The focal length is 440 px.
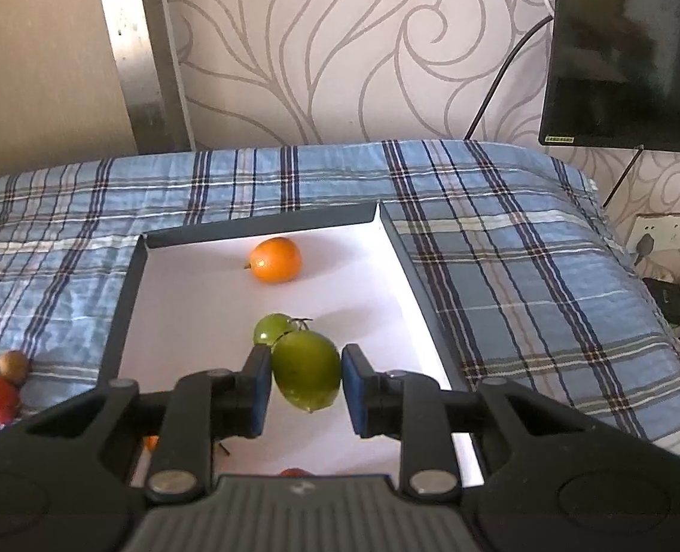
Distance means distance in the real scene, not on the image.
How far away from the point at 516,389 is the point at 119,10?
50.9 centimetres

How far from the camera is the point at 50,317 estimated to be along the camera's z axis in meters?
0.282

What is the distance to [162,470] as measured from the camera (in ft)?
0.191

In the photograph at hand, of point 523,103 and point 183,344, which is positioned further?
point 523,103

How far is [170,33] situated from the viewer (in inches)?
17.91

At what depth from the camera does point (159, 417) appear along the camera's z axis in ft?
0.268

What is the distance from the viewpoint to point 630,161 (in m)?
0.600

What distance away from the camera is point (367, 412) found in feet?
0.312

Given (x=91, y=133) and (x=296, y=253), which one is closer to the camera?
(x=296, y=253)

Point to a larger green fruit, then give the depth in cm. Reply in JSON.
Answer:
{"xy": [307, 378], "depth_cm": 12.9}

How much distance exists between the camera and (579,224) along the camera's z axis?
34.9 centimetres

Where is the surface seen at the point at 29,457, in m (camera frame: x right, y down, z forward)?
(-0.047, 0.030, 0.052)

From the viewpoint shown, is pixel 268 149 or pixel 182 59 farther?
pixel 182 59

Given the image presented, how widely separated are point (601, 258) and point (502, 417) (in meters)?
0.301

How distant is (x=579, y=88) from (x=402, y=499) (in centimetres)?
53.9

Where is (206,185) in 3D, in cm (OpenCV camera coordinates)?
(-12.5, -8.5, 39.9)

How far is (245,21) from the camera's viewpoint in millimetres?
460

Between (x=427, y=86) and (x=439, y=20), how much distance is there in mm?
89
